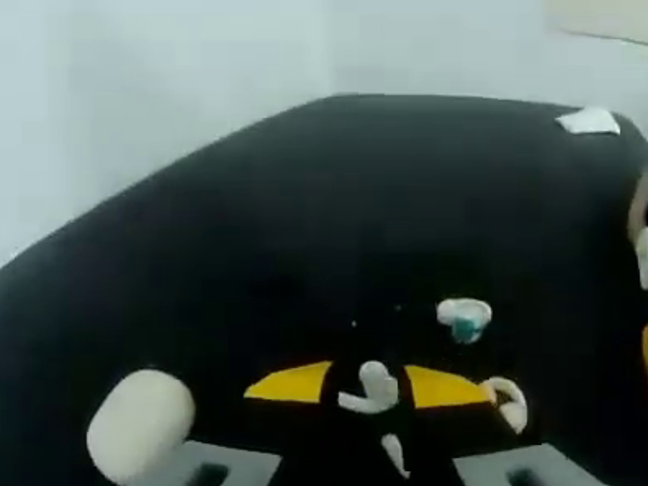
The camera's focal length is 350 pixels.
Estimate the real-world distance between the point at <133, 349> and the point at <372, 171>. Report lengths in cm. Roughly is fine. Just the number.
27
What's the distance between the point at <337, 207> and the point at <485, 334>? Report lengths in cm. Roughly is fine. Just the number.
17
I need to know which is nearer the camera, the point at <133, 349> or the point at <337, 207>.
point at <133, 349>
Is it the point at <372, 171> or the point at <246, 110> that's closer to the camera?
point at <372, 171>
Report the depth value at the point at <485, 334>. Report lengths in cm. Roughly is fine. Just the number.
15
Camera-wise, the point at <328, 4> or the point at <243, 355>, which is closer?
point at <243, 355>
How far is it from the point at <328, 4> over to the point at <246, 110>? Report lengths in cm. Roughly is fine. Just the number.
32
